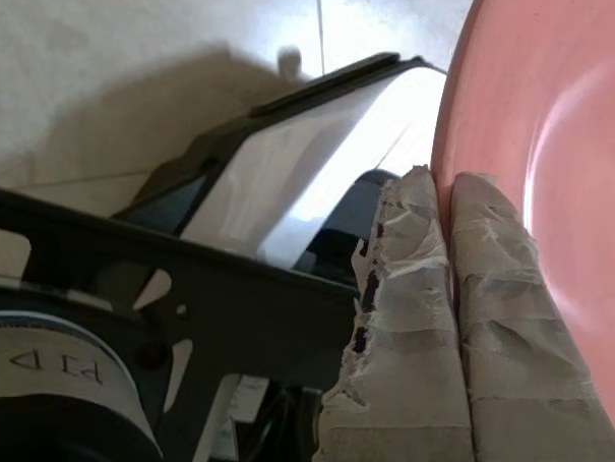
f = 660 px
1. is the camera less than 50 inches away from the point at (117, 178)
Yes.
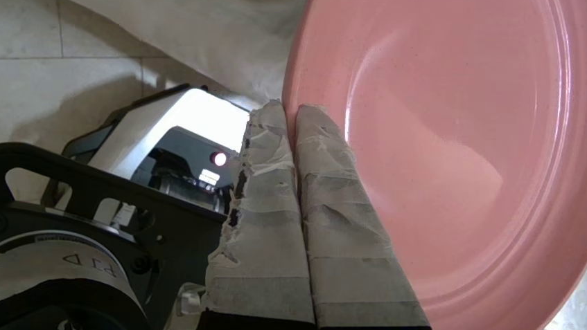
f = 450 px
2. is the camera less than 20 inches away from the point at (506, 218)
Yes.
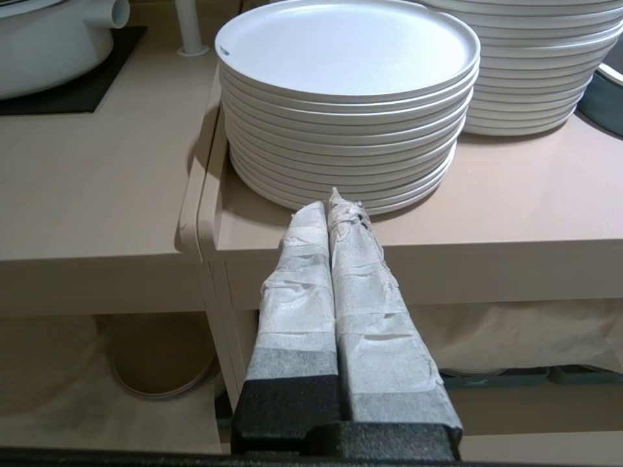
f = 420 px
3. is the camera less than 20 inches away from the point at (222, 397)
No.
